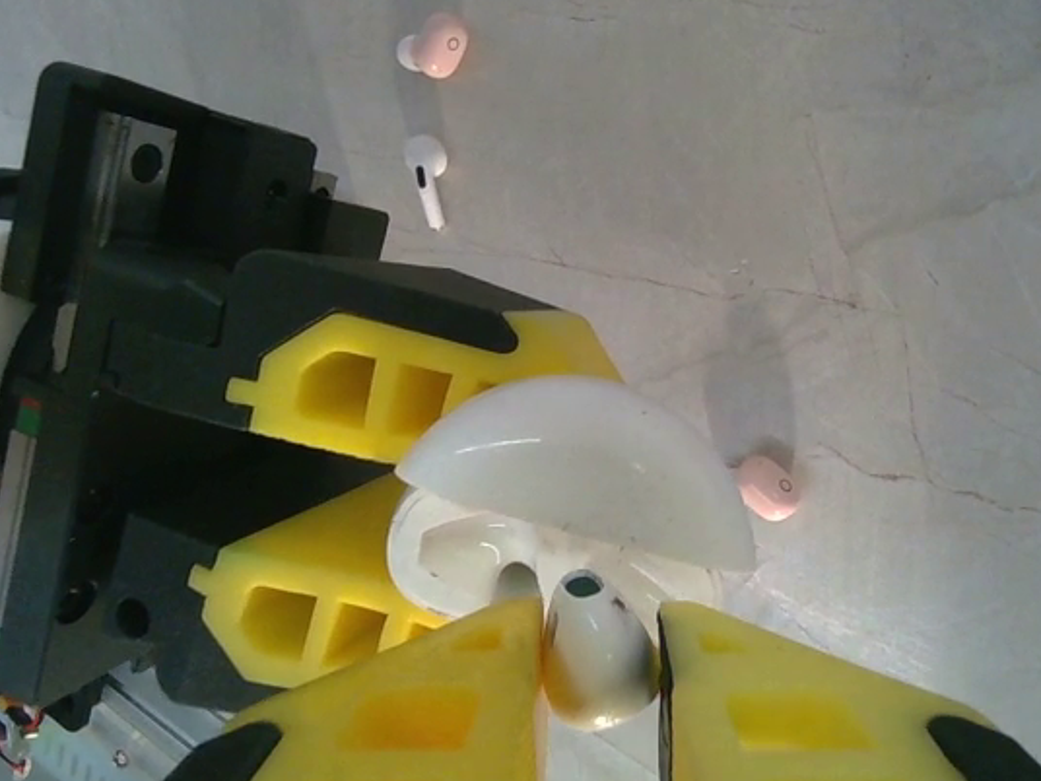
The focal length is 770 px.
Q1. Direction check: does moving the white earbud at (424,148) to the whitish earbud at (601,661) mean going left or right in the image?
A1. Right

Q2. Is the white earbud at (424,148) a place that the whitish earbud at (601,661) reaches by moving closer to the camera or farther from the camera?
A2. Farther

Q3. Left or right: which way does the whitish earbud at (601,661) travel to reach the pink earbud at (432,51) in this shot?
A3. Left

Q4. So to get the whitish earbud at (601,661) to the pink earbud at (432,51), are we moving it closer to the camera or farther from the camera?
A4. Farther

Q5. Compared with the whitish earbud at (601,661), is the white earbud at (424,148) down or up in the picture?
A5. Up

